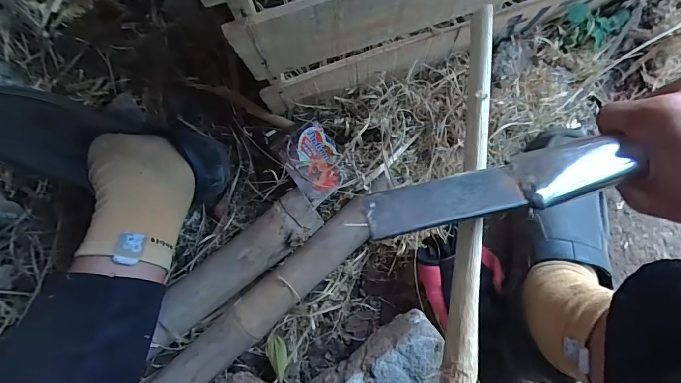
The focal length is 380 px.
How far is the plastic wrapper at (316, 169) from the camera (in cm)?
44.3
